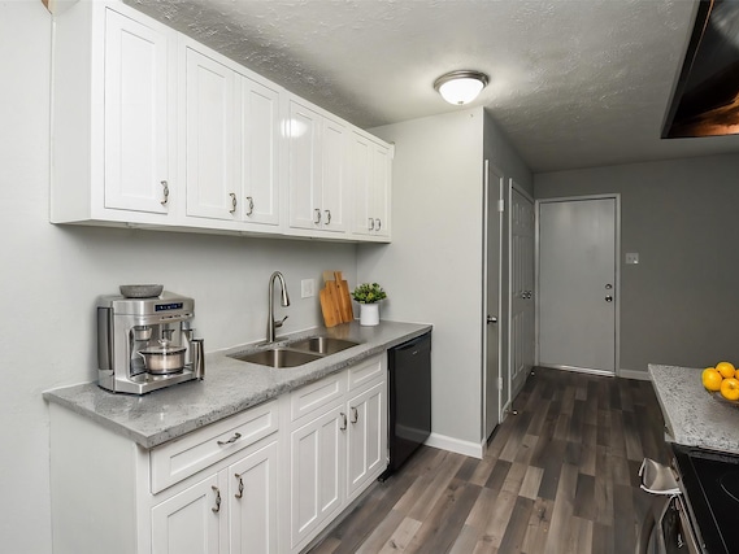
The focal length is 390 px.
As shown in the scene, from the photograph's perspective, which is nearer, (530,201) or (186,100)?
(186,100)

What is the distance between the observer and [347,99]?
2.57 metres

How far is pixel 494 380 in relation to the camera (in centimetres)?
307

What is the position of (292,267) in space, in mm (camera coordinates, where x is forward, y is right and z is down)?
(2600, -503, -60)

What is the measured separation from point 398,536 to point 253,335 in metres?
1.29

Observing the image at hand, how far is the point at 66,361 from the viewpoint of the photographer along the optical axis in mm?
1521

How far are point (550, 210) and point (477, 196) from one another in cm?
256

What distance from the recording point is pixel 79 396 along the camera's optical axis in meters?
1.41

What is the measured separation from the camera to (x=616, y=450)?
9.16ft

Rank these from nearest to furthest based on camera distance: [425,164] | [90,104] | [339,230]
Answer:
[90,104] < [339,230] < [425,164]

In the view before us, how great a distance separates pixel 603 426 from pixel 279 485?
9.16ft

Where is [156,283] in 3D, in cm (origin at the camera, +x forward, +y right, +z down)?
(182, -98, 3)

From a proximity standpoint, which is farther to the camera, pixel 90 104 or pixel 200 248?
pixel 200 248

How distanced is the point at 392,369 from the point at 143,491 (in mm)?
1472

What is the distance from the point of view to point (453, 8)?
1634mm

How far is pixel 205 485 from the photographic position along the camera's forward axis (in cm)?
131

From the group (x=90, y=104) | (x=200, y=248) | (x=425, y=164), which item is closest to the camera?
(x=90, y=104)

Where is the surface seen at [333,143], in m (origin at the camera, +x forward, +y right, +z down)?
(2.39, -0.22, -0.81)

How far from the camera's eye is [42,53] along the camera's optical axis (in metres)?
1.45

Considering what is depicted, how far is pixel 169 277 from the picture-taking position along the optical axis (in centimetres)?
187

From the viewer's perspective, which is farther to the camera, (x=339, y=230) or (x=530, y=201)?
(x=530, y=201)

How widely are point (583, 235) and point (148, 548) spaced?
15.9 ft

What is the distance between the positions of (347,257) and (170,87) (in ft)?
5.91
